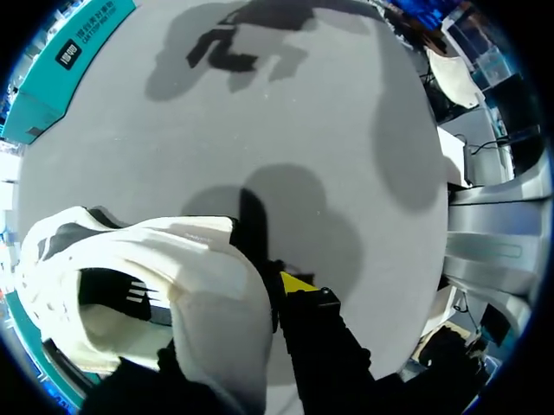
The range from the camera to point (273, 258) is 15 centimeters.
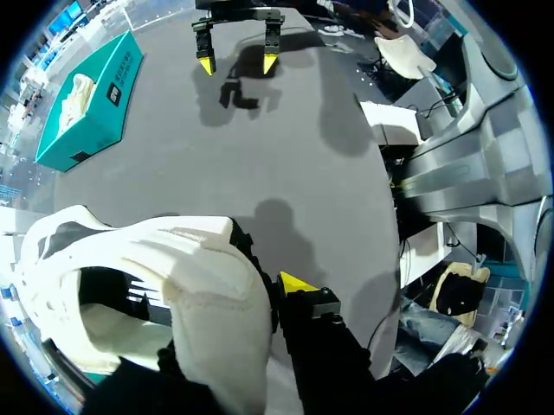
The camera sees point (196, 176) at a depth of 33 centimeters.
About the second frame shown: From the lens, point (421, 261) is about 59 centimeters away.
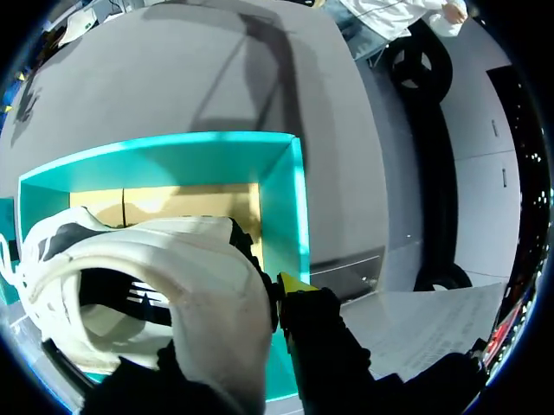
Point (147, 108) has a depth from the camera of 23 centimeters.
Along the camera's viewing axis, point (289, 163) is 15 centimeters out.
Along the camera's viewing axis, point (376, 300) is 33 centimeters out.
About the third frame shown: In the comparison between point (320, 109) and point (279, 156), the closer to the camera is point (279, 156).
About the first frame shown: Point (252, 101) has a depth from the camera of 15 centimeters.
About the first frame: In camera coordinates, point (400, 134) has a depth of 16 centimeters.
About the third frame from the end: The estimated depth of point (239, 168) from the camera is 15 centimeters.
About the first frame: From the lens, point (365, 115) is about 16 centimeters away.
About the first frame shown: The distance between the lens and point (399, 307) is 15 centimeters.
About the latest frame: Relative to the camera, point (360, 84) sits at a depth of 35 centimeters.
